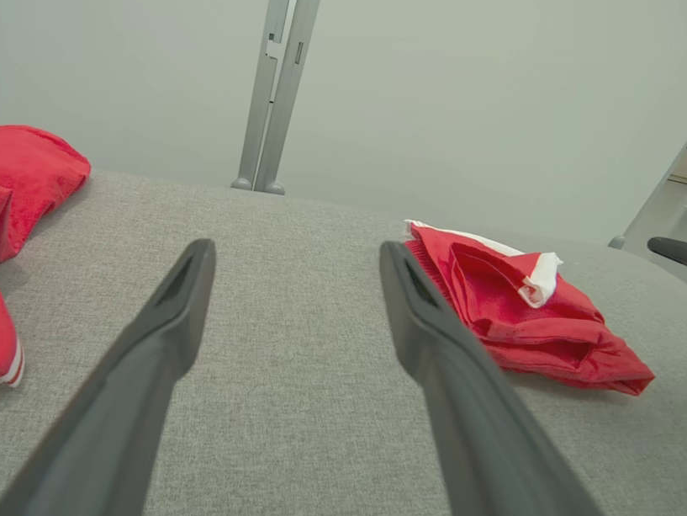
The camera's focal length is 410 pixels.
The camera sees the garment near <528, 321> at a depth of 12 inches.
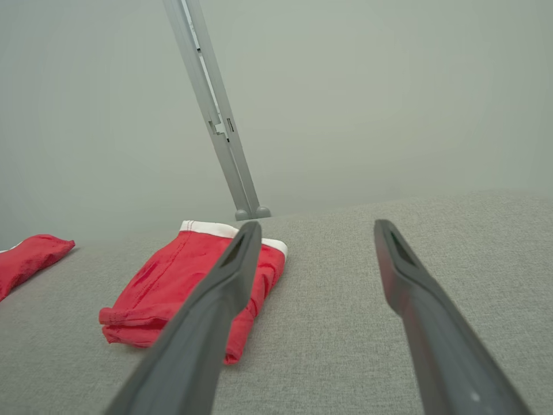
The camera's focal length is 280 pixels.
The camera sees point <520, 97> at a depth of 25 inches.
